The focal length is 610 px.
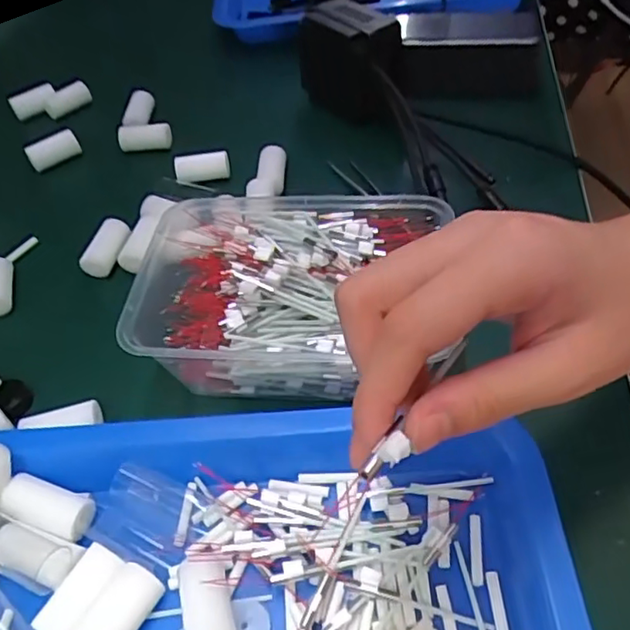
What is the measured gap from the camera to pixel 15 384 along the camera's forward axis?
354mm

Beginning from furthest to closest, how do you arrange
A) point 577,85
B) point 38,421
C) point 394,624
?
point 577,85 → point 38,421 → point 394,624

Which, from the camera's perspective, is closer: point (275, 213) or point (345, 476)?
point (345, 476)

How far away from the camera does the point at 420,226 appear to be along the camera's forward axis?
34.8 cm

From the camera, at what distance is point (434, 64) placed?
50.5 cm

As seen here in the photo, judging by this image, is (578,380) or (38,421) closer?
(578,380)

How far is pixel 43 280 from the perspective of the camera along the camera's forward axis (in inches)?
16.51

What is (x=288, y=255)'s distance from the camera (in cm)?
32.8

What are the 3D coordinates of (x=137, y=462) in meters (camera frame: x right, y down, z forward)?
(-0.087, 0.072, 0.297)

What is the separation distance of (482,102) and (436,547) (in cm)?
40.3

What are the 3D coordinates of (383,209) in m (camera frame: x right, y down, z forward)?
(0.039, -0.061, 0.350)

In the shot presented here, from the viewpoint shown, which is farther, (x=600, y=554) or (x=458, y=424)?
(x=600, y=554)

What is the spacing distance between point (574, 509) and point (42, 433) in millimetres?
261

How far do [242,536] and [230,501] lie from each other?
0.082 ft

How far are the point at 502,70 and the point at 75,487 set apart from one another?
0.45m

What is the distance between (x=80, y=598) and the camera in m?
0.26

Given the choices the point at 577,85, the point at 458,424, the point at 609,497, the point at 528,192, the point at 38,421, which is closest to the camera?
the point at 458,424

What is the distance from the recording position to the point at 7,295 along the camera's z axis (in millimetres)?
401

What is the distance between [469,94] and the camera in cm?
52.5

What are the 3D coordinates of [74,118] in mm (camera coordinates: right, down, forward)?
(-232, -189, 584)

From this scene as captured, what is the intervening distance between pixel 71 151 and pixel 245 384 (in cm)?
30.3

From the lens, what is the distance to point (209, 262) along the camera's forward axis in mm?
346

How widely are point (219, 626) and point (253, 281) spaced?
0.16 meters
